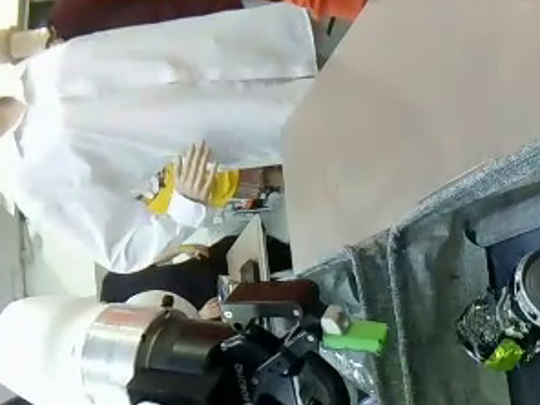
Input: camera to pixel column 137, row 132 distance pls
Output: 135.1 cm.
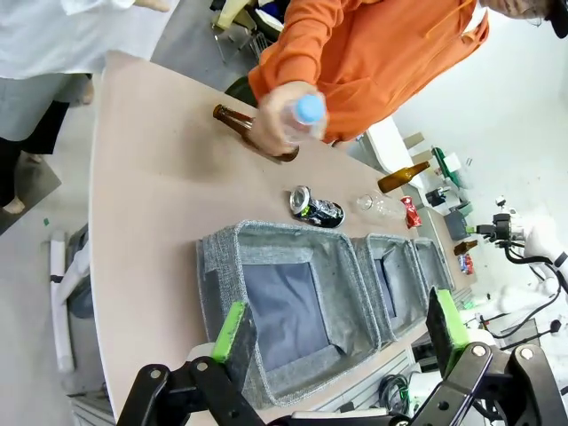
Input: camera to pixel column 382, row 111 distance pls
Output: 82.4 cm.
